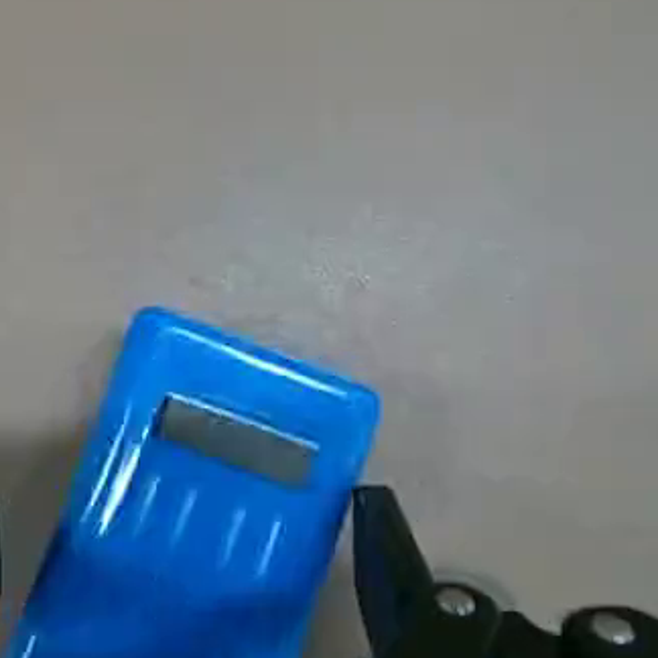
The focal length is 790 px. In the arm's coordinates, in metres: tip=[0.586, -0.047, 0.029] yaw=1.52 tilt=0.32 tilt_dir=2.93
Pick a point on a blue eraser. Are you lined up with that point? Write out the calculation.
Blue eraser: at (191, 524)
Spot straight below the gripper: (180, 508)
Error right in the picture ~ 0.002 m
Error up in the picture ~ -0.001 m
Picture right, in the arm's axes = (cos(yaw), sin(yaw)) = (cos(1.52), sin(1.52)) = (0.051, 0.999)
Picture up, in the arm's axes = (-sin(yaw), cos(yaw)) = (-0.999, 0.051)
Move = error right * picture right + error up * picture up = 0.002 * (0.051, 0.999) + (-0.001) * (-0.999, 0.051) = (0.001, 0.002) m
New position = tip + move = (0.586, -0.047) + (0.001, 0.002) = (0.587, -0.045) m
Length of the move = sqrt(0.001**2 + 0.002**2) = 0.002 m
Lined up (within 0.02 m)? 0.002 < 0.02, so yes
